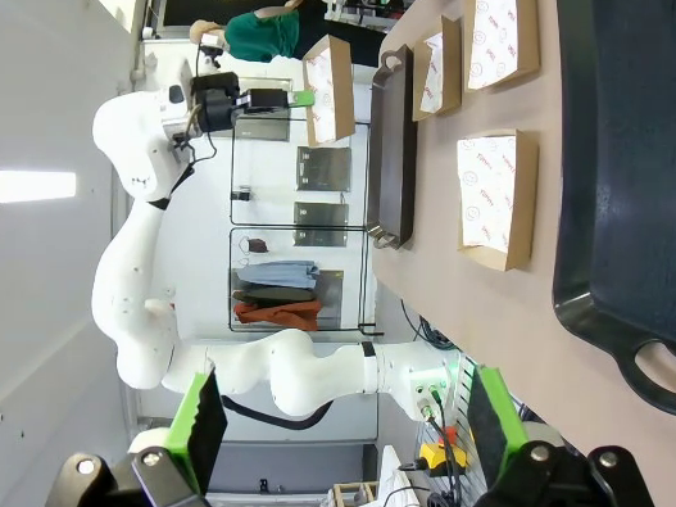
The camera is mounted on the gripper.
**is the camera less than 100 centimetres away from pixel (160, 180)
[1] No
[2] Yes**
[2]

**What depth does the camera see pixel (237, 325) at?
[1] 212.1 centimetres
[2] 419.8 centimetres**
[2]

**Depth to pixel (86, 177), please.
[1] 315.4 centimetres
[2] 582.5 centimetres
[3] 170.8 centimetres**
[1]

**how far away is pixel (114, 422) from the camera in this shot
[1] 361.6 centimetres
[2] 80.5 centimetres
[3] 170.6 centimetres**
[1]

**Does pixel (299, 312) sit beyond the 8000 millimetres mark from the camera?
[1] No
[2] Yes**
[1]

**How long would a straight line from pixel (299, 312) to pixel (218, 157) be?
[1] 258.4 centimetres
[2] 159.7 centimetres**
[2]

